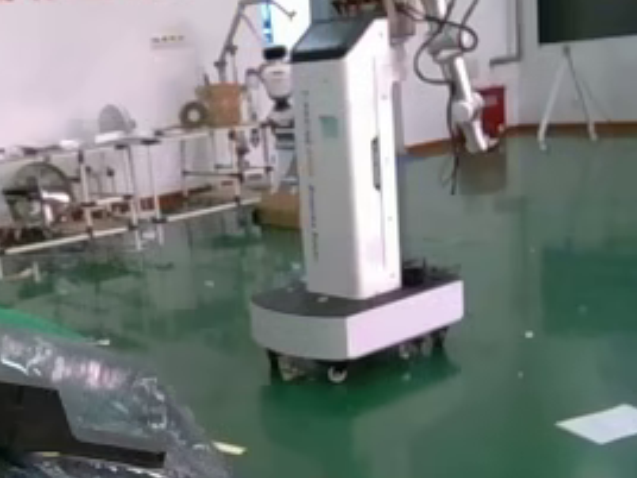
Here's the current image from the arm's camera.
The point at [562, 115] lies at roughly 28 feet from the camera.
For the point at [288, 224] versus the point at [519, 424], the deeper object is the point at [288, 224].
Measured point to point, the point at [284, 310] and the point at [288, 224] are 10 feet apart.
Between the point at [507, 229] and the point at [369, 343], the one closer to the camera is the point at [369, 343].
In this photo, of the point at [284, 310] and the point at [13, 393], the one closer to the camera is the point at [13, 393].
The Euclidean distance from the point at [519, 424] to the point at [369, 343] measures 2 feet.
